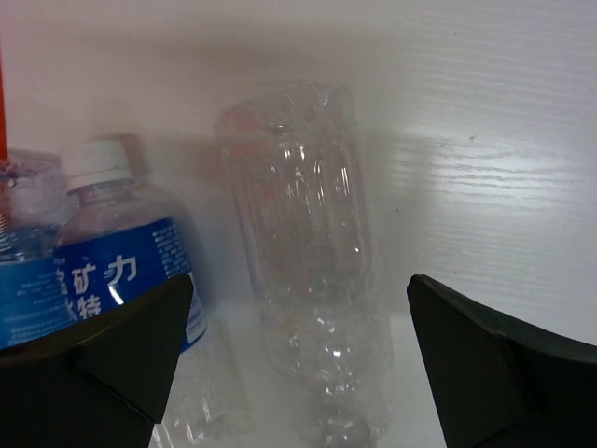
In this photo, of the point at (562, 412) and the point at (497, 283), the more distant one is the point at (497, 283).
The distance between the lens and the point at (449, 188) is 18.6 cm.
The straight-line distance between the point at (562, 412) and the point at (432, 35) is 16.2 cm.
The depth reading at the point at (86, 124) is 20.8 cm.
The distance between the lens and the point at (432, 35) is 16.9 cm.
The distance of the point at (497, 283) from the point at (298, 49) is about 15.9 cm.
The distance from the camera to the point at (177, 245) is 19.1 cm.
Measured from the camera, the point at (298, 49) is 18.0 cm away.
